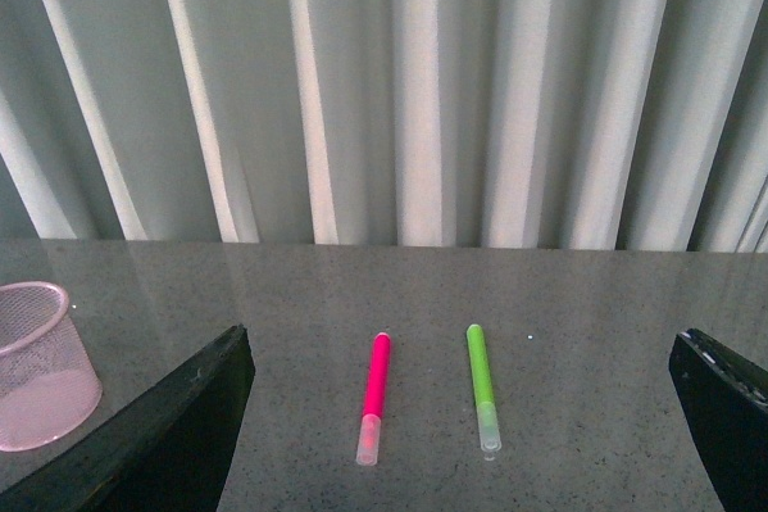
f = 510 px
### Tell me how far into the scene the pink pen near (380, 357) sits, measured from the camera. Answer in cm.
46.0

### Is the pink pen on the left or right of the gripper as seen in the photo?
left

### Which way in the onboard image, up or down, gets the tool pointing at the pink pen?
down

